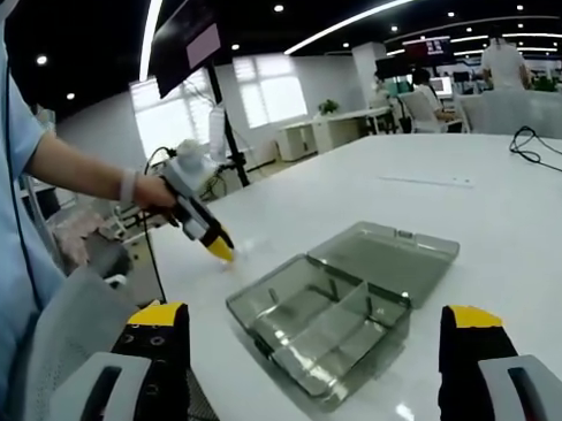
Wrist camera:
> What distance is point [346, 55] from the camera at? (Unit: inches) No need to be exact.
It's roughly 220 in from the lens.
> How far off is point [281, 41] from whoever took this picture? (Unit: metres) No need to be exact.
Around 4.55 m.
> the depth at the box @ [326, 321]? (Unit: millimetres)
Close to 242 mm.
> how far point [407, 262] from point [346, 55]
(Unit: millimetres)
Somewhere around 7071 mm.
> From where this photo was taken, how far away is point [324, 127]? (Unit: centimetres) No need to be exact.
Depth: 377 cm.
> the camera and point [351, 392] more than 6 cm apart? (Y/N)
Y
